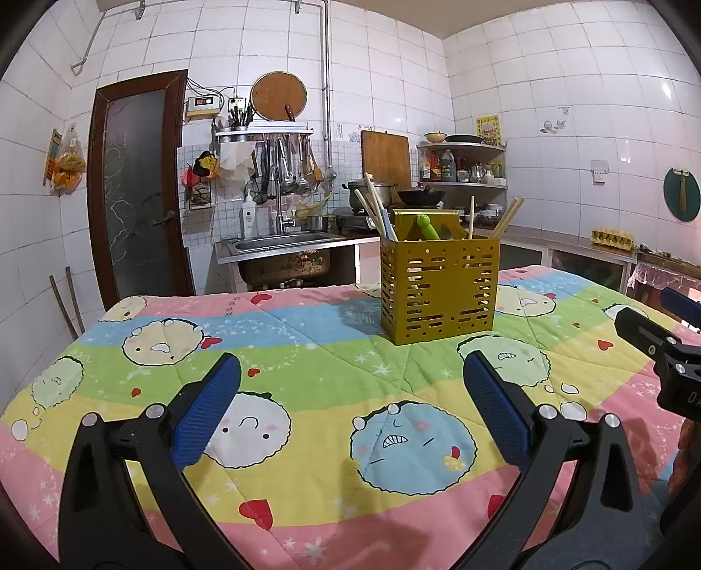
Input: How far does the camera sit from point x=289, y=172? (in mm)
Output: 1488 millimeters
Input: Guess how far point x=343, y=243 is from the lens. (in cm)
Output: 119.3 centimeters
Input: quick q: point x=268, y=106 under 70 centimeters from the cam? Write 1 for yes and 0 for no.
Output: 0
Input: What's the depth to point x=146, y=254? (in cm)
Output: 126.1 centimeters
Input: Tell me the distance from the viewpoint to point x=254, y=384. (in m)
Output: 0.255 meters
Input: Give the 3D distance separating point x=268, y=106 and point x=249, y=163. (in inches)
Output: 17.1 inches
